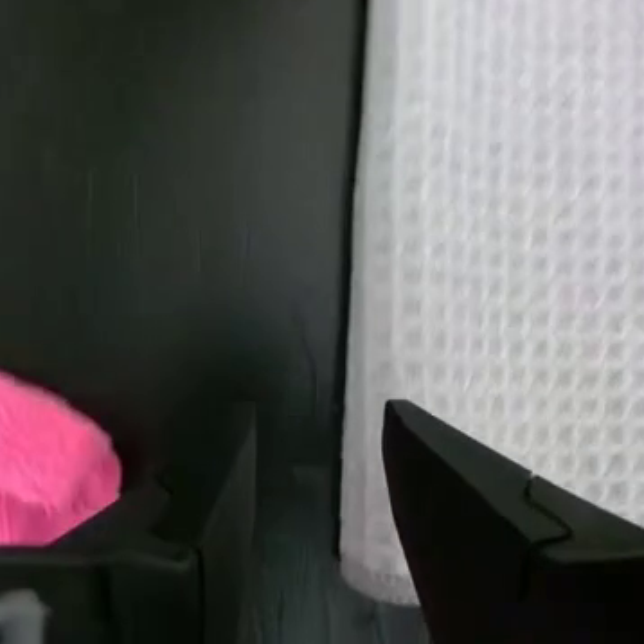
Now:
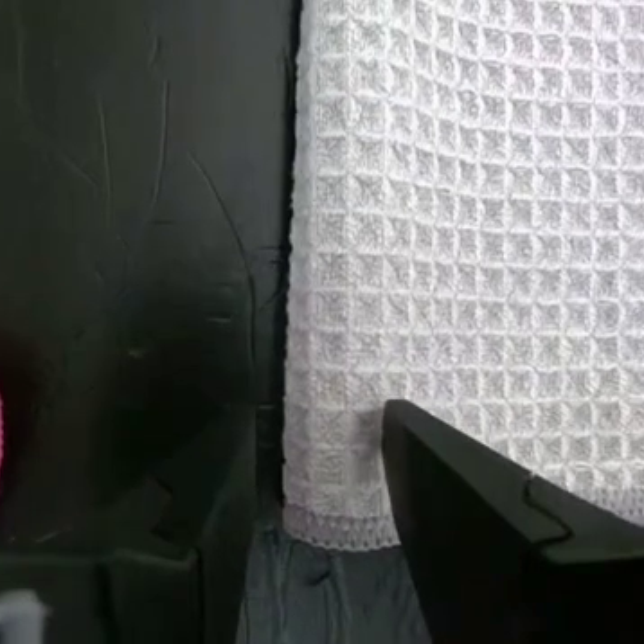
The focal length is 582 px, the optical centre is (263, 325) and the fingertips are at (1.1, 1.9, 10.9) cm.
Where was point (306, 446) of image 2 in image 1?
[364, 515]
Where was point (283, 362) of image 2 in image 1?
[342, 411]
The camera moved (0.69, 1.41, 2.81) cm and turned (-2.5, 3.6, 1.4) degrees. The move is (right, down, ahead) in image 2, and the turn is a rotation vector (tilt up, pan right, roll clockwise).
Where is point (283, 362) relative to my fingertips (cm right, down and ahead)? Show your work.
Match in image 1: (342, 411)
Lens distortion: small
With the camera's turn undone = (342, 411) rotated by (2.5, -3.6, -1.4) degrees = (306, 383)
Disparity in x = 306 - 283 = 23 px
Pixels from centre = 306 - 263 = 43 px
Depth = (focal length · move right - pixels from centre · move ahead) / disparity = (582 · 0.69 - 43 · 2.81) / 23 = (401.58 - 120.83) / 23 = 280.75 / 23 = 12.2 cm
Right of the camera = (x - centre x) · depth / focal length = (283 - 263) · 12.2 / 582 = 0.4 cm
Down from the camera = (y - centre y) · depth / focal length = (362 - 325) · 12.2 / 582 = 0.8 cm
From the fingertips = (right, down, depth) - fingertips = (0.4, 0.8, 12.2) - (1.1, 1.9, 10.9) = (-0.7, -1.1, 1.3) cm
If I closed now, would that point be between the fingertips? no
